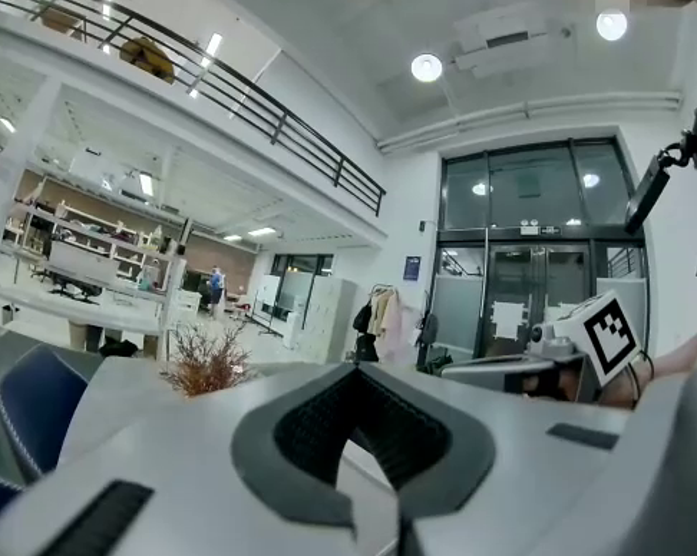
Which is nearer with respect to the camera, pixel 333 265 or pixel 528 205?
pixel 528 205

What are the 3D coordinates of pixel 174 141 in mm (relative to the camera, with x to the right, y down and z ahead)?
(-1728, -1303, 1550)

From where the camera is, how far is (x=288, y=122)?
2.38 meters

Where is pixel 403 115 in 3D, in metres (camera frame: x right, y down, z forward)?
(0.942, -2.788, 3.062)

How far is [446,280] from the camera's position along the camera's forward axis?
302.6 centimetres

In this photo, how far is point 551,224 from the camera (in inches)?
88.57

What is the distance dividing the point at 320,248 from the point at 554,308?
3.92 m

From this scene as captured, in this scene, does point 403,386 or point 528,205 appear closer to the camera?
point 403,386

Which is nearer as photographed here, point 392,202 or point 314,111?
point 314,111

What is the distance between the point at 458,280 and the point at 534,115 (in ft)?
9.18

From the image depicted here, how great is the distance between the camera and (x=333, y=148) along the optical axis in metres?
2.78

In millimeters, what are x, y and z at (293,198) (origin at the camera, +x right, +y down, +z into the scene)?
(-687, -976, 2520)

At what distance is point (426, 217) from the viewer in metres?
3.14

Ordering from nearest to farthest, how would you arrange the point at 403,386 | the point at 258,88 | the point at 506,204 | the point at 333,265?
the point at 403,386 → the point at 258,88 → the point at 506,204 → the point at 333,265

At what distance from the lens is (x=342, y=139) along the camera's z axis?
2.97 meters

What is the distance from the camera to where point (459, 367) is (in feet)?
0.59

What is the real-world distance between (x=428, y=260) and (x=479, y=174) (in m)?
1.71

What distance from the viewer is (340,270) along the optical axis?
3909mm

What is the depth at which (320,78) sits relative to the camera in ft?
7.91

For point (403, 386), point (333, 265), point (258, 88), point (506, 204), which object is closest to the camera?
point (403, 386)

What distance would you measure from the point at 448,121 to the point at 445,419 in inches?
151.74

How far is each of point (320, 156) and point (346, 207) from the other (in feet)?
2.69

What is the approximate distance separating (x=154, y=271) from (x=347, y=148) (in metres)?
3.09
